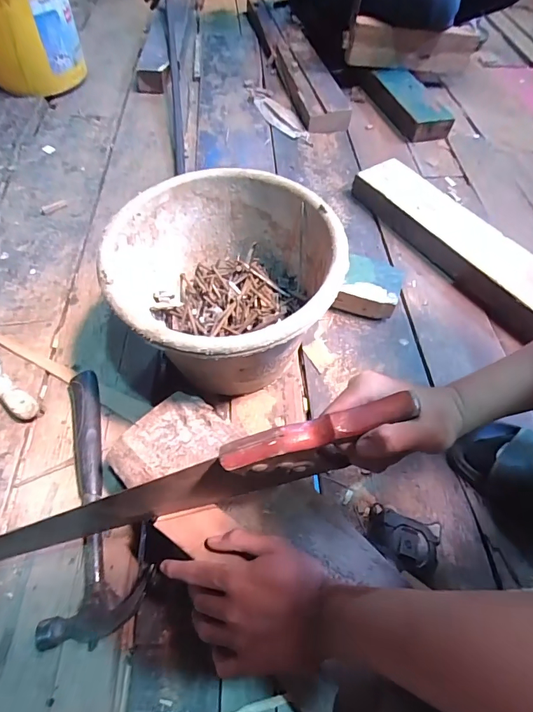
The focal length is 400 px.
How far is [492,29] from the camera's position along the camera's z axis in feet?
4.021

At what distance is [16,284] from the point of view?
2.217ft

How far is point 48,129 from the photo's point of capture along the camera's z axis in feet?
3.060

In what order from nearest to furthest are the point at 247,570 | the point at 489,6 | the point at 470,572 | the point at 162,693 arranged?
1. the point at 247,570
2. the point at 162,693
3. the point at 470,572
4. the point at 489,6

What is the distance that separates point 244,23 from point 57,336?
125.4 centimetres

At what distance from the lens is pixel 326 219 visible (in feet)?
1.585

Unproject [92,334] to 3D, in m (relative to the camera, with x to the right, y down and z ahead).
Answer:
(-0.274, -0.035, 0.627)

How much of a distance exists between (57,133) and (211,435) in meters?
0.873

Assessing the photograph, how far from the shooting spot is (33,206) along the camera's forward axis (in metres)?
0.792

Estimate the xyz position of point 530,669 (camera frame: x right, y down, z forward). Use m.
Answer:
(0.106, 0.126, 0.160)

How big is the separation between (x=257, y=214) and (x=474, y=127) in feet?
2.483

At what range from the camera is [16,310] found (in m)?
0.647

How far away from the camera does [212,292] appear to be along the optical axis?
0.570 metres

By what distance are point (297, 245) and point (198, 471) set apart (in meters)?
0.360

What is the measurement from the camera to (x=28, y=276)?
685 millimetres

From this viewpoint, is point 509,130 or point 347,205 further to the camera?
point 509,130

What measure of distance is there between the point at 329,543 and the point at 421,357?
0.346 meters

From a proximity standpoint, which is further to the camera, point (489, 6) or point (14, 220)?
point (489, 6)

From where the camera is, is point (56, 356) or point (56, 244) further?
point (56, 244)

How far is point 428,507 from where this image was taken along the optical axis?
0.505 m

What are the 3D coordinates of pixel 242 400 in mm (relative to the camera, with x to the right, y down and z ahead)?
(-35, 65, 576)

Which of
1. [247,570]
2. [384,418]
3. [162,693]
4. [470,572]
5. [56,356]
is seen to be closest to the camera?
[384,418]

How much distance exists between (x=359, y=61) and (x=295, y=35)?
286 mm
